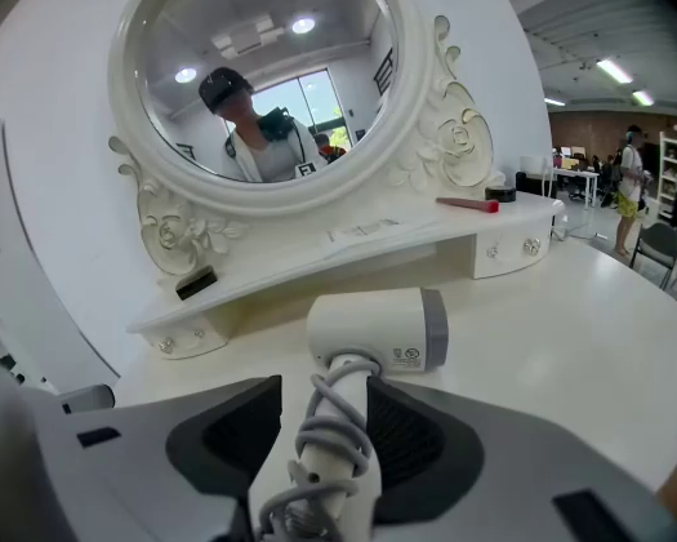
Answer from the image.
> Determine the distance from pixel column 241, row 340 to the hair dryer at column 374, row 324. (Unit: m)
Close to 0.226 metres.
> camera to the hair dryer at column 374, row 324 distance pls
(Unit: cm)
Around 14.4 centimetres.
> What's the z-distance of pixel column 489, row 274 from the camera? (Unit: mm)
Pixel column 489, row 274 sits about 240 millimetres away.
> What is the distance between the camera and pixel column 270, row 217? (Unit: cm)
It's about 29.0 centimetres away.
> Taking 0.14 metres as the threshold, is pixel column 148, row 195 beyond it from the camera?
Yes
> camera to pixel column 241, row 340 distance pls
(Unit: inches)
The camera is 10.6 inches from pixel column 241, row 340.
